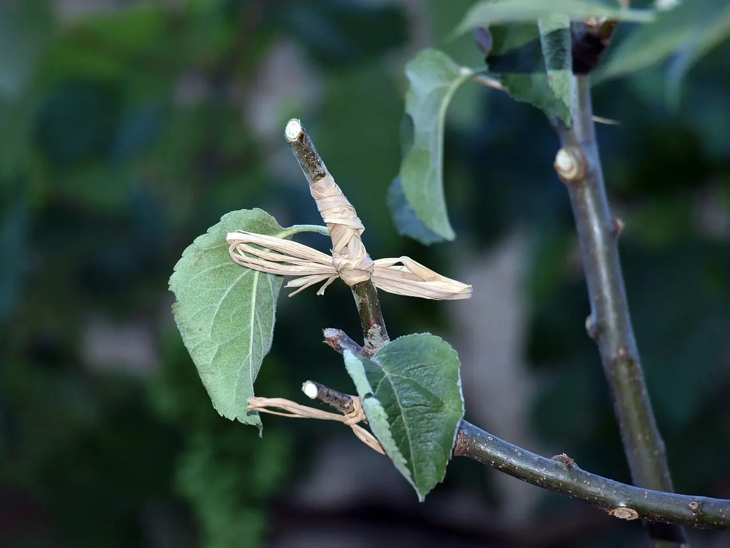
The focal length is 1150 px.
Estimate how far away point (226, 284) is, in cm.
34.9
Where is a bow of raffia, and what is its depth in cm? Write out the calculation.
Pixel: (341, 256)
Endpoints: (230, 232), (471, 287)
Size in pixels = √((471 - 230)² + (287 - 232)²) = 247 px
Actual size ≈ 7.3 cm
Depth = focal length · actual size / size in pixels = 1150 · 7.3 / 247 = 34.0 cm
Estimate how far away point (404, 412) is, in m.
0.31
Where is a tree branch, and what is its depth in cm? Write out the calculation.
Pixel: (363, 287)
Endpoints: (299, 128), (380, 345)
Size in pixels = √((380 - 299)² + (345 - 128)²) = 232 px
Actual size ≈ 6.8 cm
Depth = focal length · actual size / size in pixels = 1150 · 6.8 / 232 = 33.7 cm
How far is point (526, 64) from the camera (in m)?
0.38
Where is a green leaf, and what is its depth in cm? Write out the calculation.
Pixel: (227, 313)
Endpoints: (224, 214), (231, 419)
Size in pixels = √((231 - 224)² + (419 - 214)²) = 205 px
Actual size ≈ 6.1 cm
Depth = focal length · actual size / size in pixels = 1150 · 6.1 / 205 = 34.2 cm
